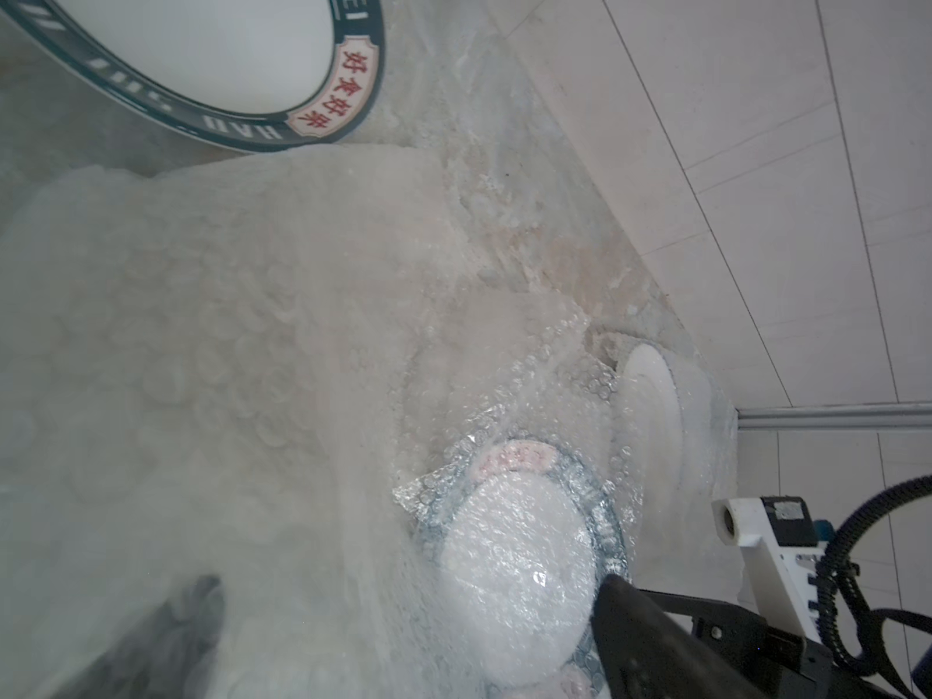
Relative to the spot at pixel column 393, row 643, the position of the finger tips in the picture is higher.
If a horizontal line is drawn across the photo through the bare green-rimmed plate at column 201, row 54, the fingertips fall below it.
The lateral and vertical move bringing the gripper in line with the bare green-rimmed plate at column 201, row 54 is 3.9 inches to the left and 4.9 inches up.
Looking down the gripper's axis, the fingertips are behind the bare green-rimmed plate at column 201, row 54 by 6.4 inches.
